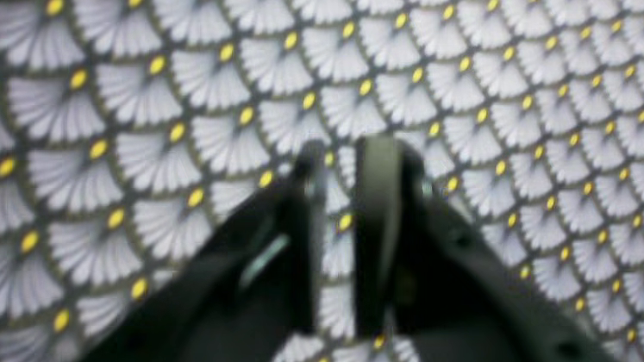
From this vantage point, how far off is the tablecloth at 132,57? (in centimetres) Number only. 18.8
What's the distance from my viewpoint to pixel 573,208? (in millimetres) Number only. 247
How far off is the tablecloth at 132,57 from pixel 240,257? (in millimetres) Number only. 137
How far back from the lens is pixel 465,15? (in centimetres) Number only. 23.9
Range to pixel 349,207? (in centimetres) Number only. 20.8
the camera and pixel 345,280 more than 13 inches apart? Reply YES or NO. NO
